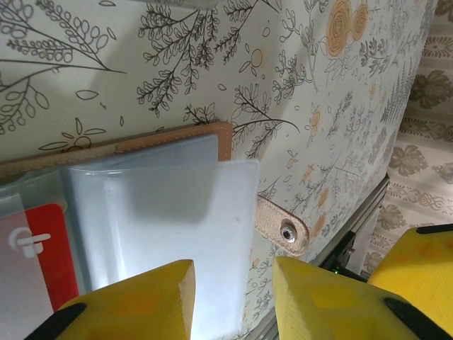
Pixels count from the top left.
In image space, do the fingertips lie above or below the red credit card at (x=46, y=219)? The fingertips appear below the red credit card at (x=46, y=219) in the frame.
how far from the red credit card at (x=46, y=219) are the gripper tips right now Around 5.9 cm to the red credit card at (x=46, y=219).
